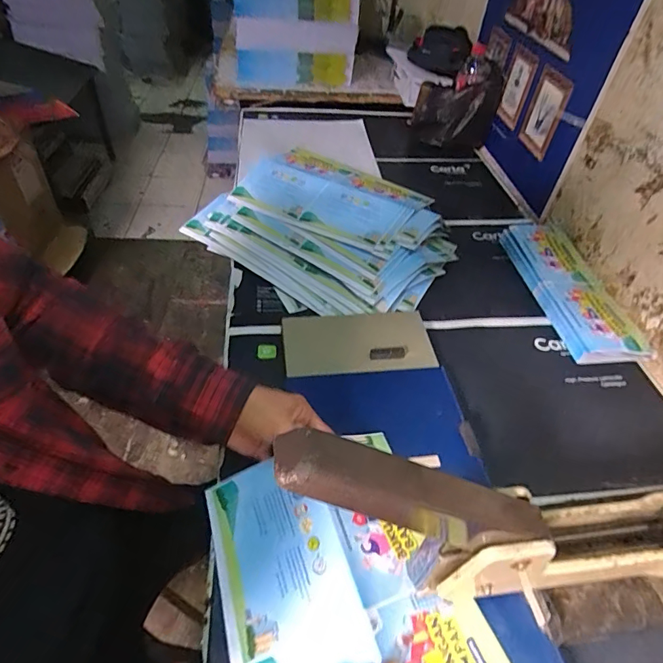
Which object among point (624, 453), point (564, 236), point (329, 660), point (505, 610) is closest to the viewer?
point (329, 660)

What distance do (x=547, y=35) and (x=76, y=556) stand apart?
1225 mm

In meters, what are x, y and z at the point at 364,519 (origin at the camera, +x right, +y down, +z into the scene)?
(0.031, 0.177, 0.417)

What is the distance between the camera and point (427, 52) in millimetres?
1226

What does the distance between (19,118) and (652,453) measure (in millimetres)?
2372

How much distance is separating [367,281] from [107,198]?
2215 millimetres

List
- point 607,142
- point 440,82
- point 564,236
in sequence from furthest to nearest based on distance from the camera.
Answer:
point 440,82, point 564,236, point 607,142

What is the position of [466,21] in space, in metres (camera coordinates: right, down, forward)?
(0.474, -1.092, 1.551)

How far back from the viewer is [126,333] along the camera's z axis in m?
0.404

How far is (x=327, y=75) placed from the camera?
4.392ft

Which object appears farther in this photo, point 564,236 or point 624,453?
point 564,236

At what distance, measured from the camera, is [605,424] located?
58.3 cm

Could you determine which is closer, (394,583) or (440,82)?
(394,583)

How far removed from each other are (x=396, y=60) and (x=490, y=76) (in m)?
0.431

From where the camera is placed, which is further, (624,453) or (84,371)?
(624,453)

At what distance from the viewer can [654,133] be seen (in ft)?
2.154

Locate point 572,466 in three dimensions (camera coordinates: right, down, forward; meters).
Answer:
(0.299, 0.168, 0.548)

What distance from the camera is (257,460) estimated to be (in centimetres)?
44.6

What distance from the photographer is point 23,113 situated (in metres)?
1.867

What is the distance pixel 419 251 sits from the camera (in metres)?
0.703

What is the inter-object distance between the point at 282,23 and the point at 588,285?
1070 millimetres

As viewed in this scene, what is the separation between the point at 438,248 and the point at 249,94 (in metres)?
0.853

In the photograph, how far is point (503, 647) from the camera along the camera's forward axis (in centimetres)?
36.8
